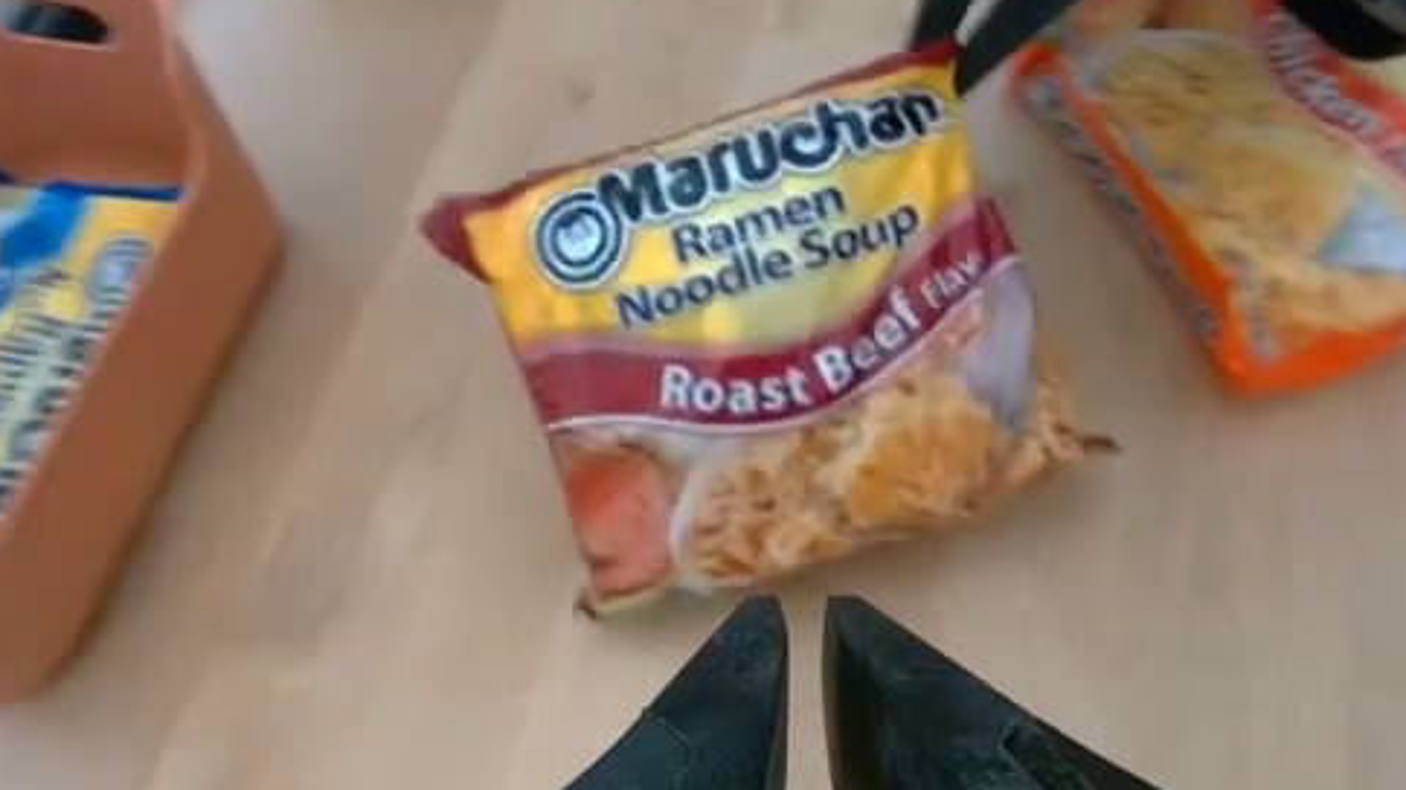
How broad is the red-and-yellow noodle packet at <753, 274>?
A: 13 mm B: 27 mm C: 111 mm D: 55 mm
C
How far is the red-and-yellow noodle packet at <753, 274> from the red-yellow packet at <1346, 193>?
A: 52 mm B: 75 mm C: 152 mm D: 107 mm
C
